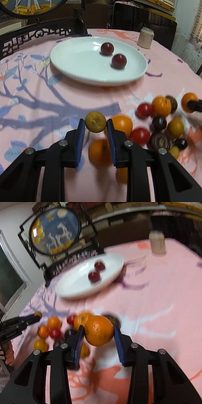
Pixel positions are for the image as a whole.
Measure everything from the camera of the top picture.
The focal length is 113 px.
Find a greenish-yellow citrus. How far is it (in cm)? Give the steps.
Pixel: (95, 121)
Edges: (87, 114), (103, 130)
Apparent span = √((103 − 87)² + (130 − 114)²) = 23 px
Actual span ≈ 2.5 cm
Distance from the camera = focal length × actual span ÷ apparent span = 113 × 2.5 ÷ 23 = 12.3 cm
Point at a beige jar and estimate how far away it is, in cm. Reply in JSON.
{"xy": [145, 37], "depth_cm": 41.4}
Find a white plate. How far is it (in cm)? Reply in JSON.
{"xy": [77, 63], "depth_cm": 28.5}
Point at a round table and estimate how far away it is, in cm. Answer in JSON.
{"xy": [22, 105], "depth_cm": 18.1}
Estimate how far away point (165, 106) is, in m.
0.175
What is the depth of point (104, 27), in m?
1.054
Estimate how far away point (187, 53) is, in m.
1.110
